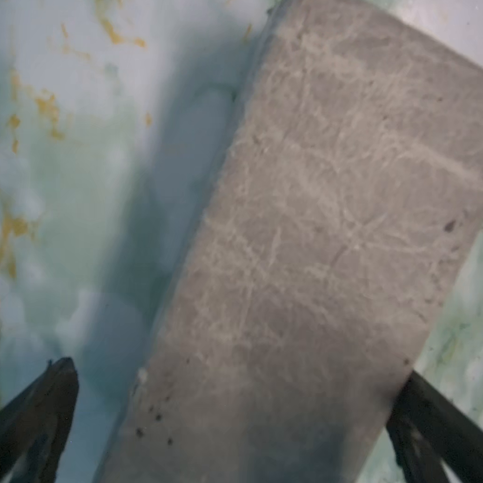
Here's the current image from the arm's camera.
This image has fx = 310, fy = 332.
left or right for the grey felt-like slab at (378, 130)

right

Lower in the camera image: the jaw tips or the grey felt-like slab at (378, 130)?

the jaw tips

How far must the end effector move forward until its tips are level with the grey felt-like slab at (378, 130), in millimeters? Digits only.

6

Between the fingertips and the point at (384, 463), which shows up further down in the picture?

the point at (384, 463)

